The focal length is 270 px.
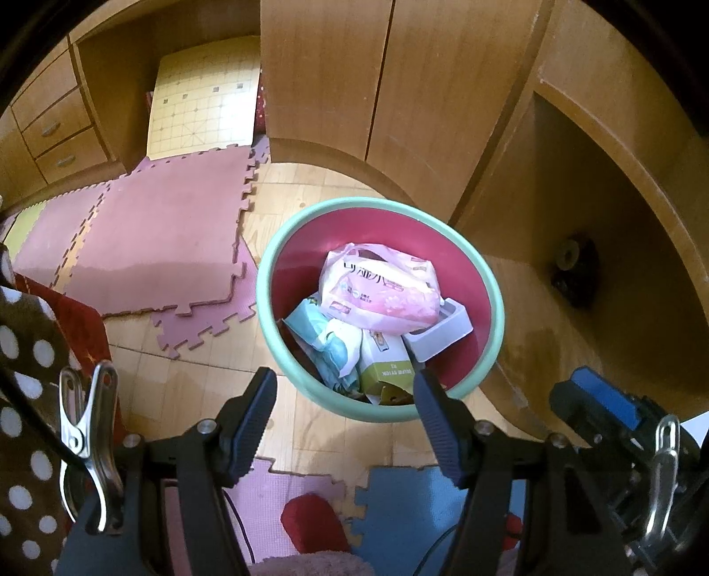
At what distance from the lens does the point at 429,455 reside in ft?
1.314

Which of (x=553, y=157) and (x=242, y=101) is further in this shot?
(x=242, y=101)

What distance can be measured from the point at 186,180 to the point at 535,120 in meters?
0.833

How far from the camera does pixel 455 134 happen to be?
329 millimetres

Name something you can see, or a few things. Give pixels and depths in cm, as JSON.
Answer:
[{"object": "green-white carton", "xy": [385, 367], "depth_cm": 27.6}, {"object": "blue mat", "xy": [399, 500], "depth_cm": 35.6}, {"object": "white box", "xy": [440, 332], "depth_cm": 27.6}, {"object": "blue-white wipes pack", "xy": [325, 336], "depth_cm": 29.4}, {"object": "pink plastic pack", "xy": [380, 288], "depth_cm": 30.8}]

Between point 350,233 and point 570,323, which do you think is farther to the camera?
point 570,323

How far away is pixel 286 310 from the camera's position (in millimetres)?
309

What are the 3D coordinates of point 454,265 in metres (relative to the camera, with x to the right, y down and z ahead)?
(0.136, -0.045, 0.312)

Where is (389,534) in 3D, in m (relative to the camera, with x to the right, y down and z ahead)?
(0.077, 0.389, 0.327)

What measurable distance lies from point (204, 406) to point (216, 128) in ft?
2.717

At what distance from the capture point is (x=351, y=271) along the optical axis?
11.70 inches

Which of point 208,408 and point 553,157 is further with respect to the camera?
point 208,408

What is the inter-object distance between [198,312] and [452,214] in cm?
49.7

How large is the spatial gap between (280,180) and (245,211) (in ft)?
0.467

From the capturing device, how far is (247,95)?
2.150 feet

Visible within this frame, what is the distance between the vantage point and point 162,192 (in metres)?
0.627

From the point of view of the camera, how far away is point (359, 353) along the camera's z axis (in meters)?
0.291

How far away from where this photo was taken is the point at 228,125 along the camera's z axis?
27.42 inches
